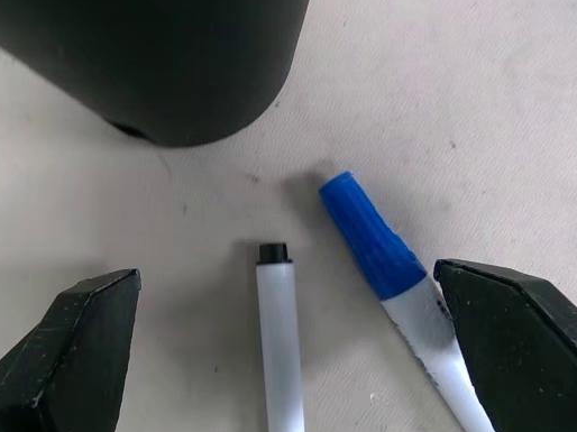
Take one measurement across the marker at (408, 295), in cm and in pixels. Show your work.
Actual size ≈ 6.3 cm
Opposite edges: (333, 178), (493, 427)
Apparent size = √((493 − 333)² + (427 − 178)²) = 296 px
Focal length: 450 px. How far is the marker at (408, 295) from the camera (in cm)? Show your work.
Depth = focal length × actual size / apparent size = 450 × 6.3 / 296 = 9.6 cm
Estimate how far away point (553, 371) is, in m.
0.066
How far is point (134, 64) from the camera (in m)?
0.072
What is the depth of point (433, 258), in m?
0.116
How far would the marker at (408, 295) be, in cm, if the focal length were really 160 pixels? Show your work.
Depth = focal length × actual size / apparent size = 160 × 6.3 / 296 = 3.4 cm
